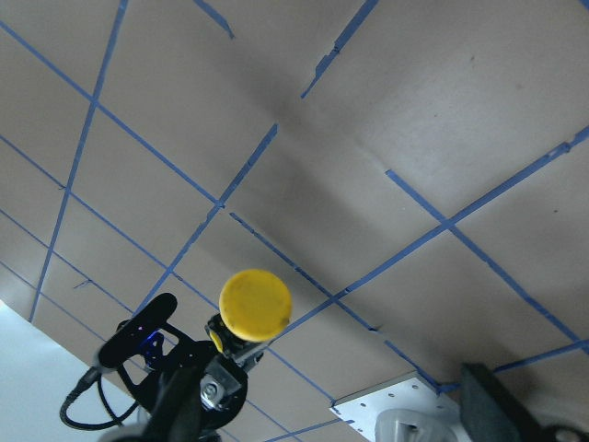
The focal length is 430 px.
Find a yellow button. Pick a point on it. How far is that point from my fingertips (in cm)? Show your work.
Where the fingertips would meet: at (327, 375), depth ~ 16.0 cm
Yellow button: at (254, 303), depth ~ 41.8 cm
Forward = object depth - fingertip depth = 41.8 - 16.0 = 25.8 cm
Right of the fingertips ~ -5.3 cm
Down from the fingertips ~ 2.3 cm
Straight-line distance = sqrt(forward**2 + right**2 + down**2) = sqrt(25.8**2 + (-5.3)**2 + 2.3**2) = 26.4 cm
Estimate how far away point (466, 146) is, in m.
0.46
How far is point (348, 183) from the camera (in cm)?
54.9
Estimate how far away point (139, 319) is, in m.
0.44
